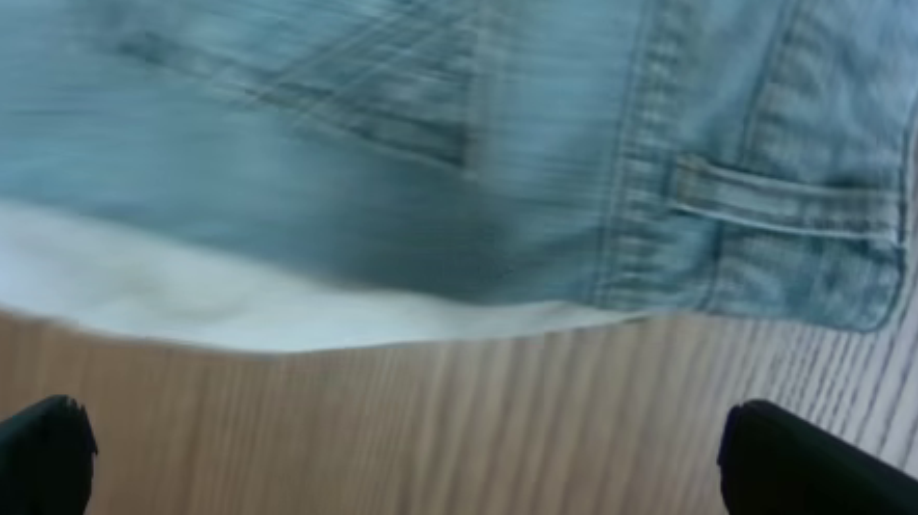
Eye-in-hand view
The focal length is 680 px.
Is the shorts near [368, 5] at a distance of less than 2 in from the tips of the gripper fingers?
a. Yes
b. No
b. No

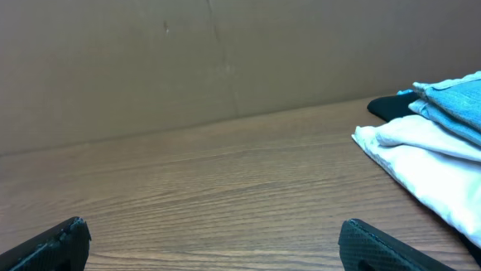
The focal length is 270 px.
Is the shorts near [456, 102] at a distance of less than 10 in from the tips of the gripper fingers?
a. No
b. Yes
a. No

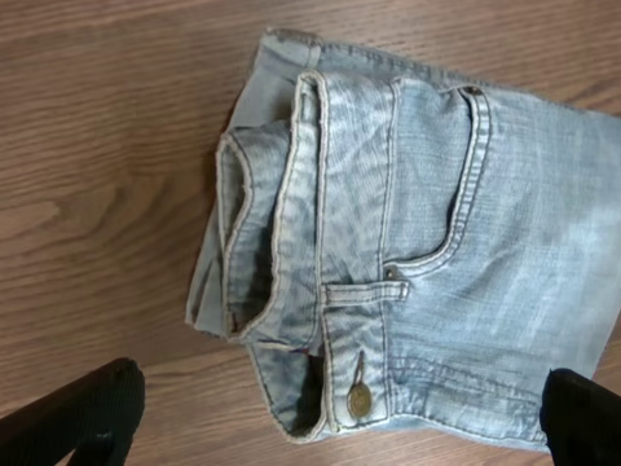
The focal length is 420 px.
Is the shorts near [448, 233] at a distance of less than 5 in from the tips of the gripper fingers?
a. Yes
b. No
b. No

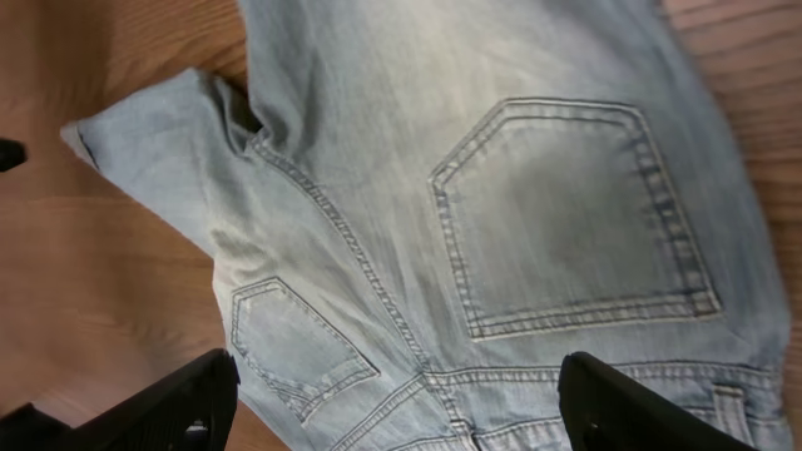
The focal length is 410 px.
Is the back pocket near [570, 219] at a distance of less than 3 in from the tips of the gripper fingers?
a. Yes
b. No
b. No

